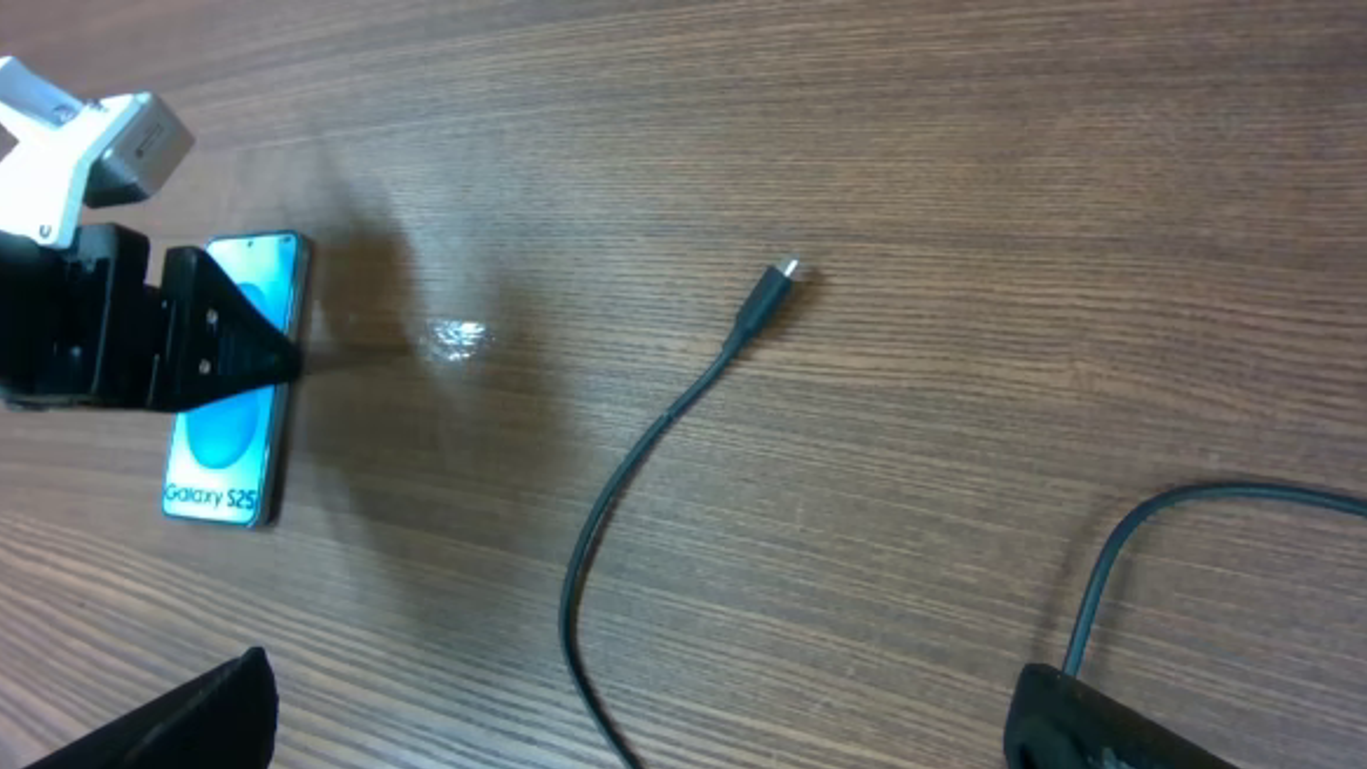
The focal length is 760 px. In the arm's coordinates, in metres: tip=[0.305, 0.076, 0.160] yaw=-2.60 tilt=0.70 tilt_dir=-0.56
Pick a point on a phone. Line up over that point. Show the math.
Phone: at (223, 434)
Spot straight below the gripper: (829, 616)
Gap right in the image ≈ -0.281 m
Gap up in the image ≈ 0.077 m
Image right, in the arm's axes = (cos(yaw), sin(yaw)) = (cos(-2.60), sin(-2.60)) = (-0.857, -0.516)
Image up, in the arm's axes = (-sin(yaw), cos(yaw)) = (0.516, -0.857)
Move = gap right × image right + gap up × image up = -0.281 × (-0.857, -0.516) + 0.077 × (0.516, -0.857) = (0.281, 0.079) m
Target = tip + move = (0.305, 0.076) + (0.281, 0.079) = (0.586, 0.155) m
Length of the move = √(0.281² + 0.079²) = 0.292 m
Lined up to begin with (within 0.02 m)? 0.292 ≥ 0.02, so no
